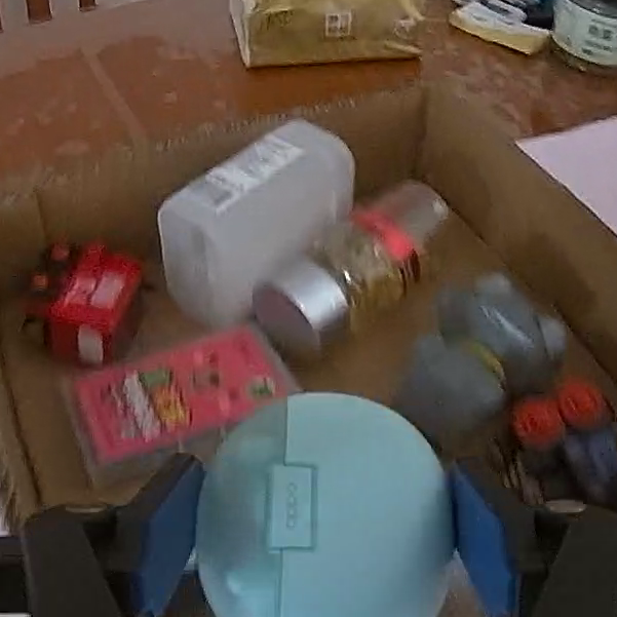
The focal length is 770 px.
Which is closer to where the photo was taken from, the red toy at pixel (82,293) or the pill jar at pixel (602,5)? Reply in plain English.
Between the pill jar at pixel (602,5) and the red toy at pixel (82,293), the nearer to the camera turns out to be the red toy.
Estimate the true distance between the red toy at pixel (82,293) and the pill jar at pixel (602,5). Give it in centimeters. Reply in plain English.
The real-world distance between the red toy at pixel (82,293) and the pill jar at pixel (602,5) is approximately 43.0 centimeters.
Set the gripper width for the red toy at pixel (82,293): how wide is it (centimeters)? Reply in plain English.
The estimated width of the red toy at pixel (82,293) is 4.9 centimeters.
